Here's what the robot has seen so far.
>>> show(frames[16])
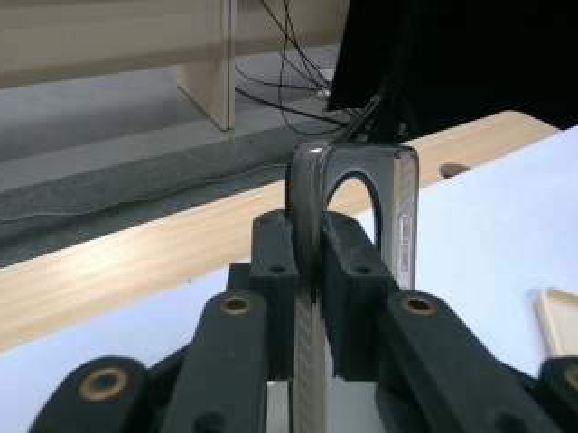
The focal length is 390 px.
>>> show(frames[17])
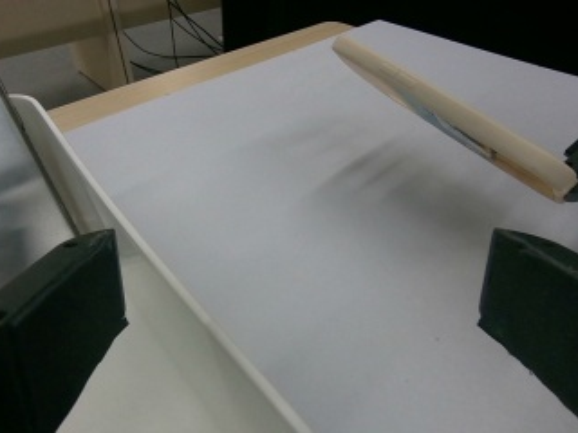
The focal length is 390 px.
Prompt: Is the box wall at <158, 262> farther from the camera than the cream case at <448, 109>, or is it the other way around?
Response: cream case

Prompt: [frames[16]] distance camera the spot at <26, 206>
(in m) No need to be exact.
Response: 1.3

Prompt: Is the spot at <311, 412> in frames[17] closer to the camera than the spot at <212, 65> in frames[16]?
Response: yes

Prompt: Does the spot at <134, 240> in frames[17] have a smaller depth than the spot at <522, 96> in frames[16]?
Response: yes

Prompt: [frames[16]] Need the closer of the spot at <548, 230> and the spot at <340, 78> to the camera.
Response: spot at <548, 230>

